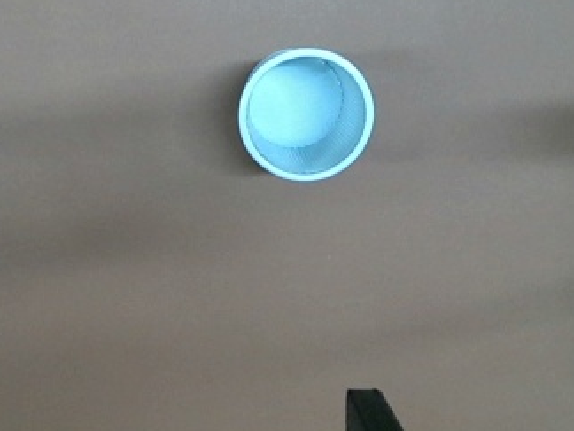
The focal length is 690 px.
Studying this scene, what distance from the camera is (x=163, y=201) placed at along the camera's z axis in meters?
0.57

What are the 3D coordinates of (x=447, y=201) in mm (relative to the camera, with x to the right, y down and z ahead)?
(129, -13, 590)

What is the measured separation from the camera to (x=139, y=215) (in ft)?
1.86

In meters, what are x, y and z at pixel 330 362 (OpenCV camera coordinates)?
(0.035, 0.127, 0.623)

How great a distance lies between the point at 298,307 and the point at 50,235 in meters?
0.22

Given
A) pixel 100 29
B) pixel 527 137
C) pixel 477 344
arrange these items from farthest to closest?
1. pixel 477 344
2. pixel 527 137
3. pixel 100 29

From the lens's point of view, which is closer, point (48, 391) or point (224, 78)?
point (224, 78)

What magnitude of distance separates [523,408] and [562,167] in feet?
0.71

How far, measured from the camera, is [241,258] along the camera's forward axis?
58.7 centimetres

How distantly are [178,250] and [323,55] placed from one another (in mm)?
217

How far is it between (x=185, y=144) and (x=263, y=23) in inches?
4.54

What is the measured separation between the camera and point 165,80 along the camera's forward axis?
21.18 inches

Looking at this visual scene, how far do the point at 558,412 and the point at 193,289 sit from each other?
34.0cm

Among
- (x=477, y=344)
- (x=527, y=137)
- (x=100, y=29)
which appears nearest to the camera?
(x=100, y=29)

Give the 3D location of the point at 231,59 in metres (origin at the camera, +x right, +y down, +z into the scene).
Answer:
(-0.045, -0.124, 0.539)

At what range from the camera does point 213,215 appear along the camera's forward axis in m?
0.57

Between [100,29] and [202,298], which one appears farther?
[202,298]

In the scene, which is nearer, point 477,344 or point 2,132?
point 2,132

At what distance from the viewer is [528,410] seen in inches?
25.73

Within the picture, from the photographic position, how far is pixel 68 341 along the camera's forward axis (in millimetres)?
595

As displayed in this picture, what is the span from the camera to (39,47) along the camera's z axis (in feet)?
1.71

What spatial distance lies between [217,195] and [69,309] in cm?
16.4

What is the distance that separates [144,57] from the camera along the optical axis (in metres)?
0.53
